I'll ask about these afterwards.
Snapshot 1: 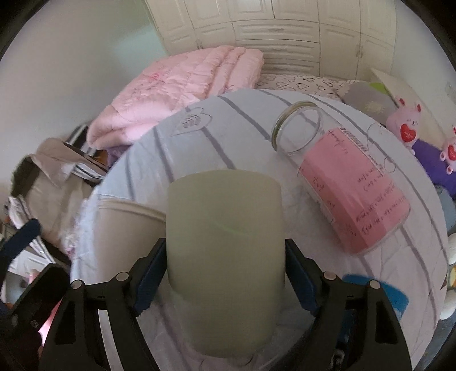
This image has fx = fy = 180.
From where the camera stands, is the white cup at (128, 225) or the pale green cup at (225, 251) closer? That would be the pale green cup.
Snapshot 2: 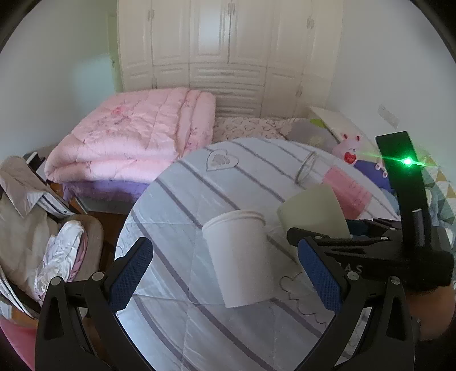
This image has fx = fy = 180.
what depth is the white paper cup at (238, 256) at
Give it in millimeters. Its depth is about 156 mm.
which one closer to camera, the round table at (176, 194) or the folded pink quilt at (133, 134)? The round table is closer.
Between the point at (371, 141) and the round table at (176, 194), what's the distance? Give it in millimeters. The distance is about 1563 mm.
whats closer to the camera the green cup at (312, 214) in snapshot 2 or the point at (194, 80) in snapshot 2 Pretty sure it's the green cup at (312, 214) in snapshot 2.
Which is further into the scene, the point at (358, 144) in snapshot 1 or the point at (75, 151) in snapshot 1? the point at (75, 151) in snapshot 1
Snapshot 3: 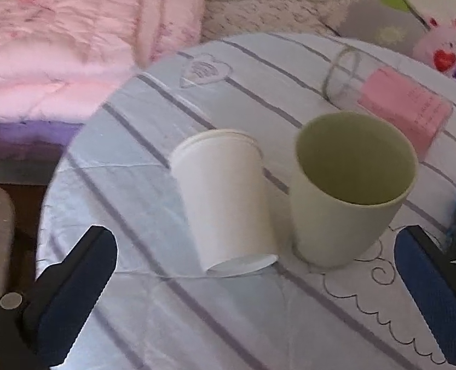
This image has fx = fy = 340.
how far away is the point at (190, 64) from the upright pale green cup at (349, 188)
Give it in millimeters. Best guess: 255 mm.
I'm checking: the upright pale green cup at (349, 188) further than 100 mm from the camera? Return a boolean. true
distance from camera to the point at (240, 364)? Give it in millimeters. Approximately 207 mm.
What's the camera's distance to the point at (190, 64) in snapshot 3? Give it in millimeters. Approximately 394 mm.
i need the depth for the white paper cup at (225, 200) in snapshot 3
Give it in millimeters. It's roughly 225 mm from the lens.
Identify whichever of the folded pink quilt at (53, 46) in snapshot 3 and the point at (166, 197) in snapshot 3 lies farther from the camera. The folded pink quilt at (53, 46) in snapshot 3 is more distant.
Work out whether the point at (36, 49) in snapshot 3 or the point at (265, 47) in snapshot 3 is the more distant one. The point at (36, 49) in snapshot 3, I'd say.
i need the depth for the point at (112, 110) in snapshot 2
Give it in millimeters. The camera is 933 mm from the point at (112, 110) in snapshot 2.
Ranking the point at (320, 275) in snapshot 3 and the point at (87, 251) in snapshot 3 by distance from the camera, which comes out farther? The more distant is the point at (320, 275) in snapshot 3.
